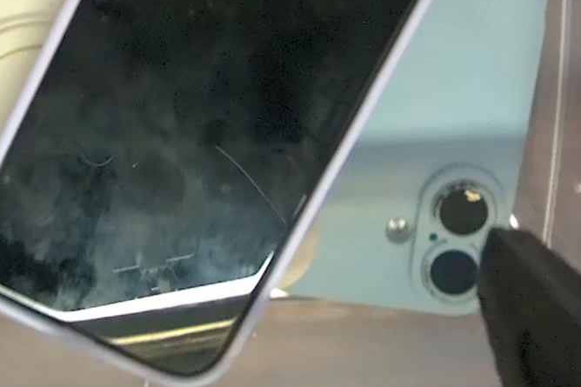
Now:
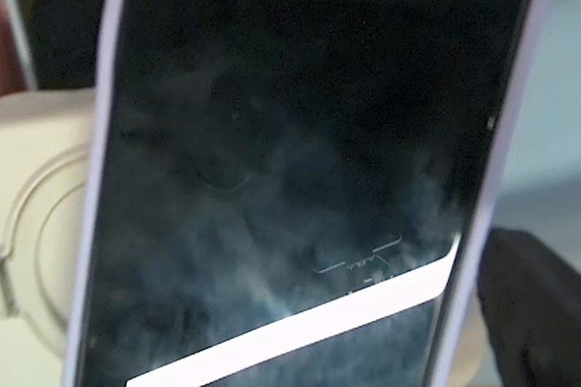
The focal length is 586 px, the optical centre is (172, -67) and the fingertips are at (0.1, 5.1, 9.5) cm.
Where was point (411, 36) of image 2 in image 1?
out of view
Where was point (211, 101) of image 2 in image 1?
out of view
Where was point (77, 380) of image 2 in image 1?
out of view
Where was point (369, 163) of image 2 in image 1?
[284, 73]
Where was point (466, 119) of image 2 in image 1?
[360, 53]
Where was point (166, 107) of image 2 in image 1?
out of view
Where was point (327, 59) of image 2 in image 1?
out of view
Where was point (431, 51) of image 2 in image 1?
[351, 2]
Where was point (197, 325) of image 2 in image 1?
[105, 181]
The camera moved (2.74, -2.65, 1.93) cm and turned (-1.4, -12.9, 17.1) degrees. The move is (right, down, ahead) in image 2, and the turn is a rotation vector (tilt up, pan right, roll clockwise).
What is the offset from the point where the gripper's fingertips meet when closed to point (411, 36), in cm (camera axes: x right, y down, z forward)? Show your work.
Same point in image 1: out of view, so can't triangulate
Depth by eye ≈ 10.8 cm
Right of the camera = (x − centre x) × depth ÷ focal length = (411 − 172) × 10.8 ÷ 586 = 4.4 cm
Down from the camera = (y − centre y) × depth ÷ focal length = (36 − (-67)) × 10.8 ÷ 586 = 1.9 cm
From the fingertips = (right, down, depth) − fingertips = (4.4, 1.9, 10.8) − (0.1, 5.1, 9.5) = (4.3, -3.2, 1.3) cm
Would the fingertips close on that exact spot? no
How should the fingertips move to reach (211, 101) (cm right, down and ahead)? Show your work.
Same point in image 1: out of view, so can't triangulate
Depth by eye ≈ 11.4 cm
Right of the camera ≈ 0.8 cm
Down from the camera ≈ 3.0 cm
From the fingertips = (right, down, depth) − fingertips = (0.8, 3.0, 11.4) − (0.1, 5.1, 9.5) = (0.7, -2.1, 1.9) cm
Would the fingertips close on that exact spot? no
